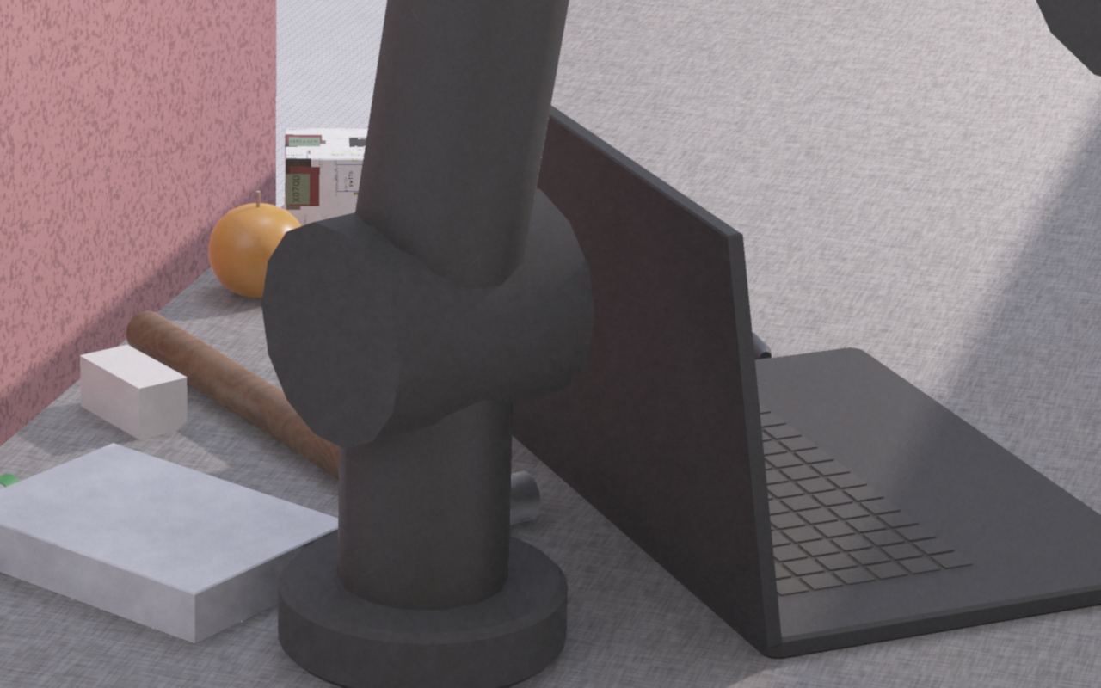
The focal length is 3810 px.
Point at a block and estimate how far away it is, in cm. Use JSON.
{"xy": [133, 391], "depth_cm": 211.6}
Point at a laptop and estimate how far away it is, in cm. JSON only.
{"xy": [837, 444], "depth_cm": 211.3}
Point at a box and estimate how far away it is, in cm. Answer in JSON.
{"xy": [153, 540], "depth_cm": 192.1}
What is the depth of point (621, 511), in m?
2.008
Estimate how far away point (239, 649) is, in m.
1.868
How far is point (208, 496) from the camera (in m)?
1.977
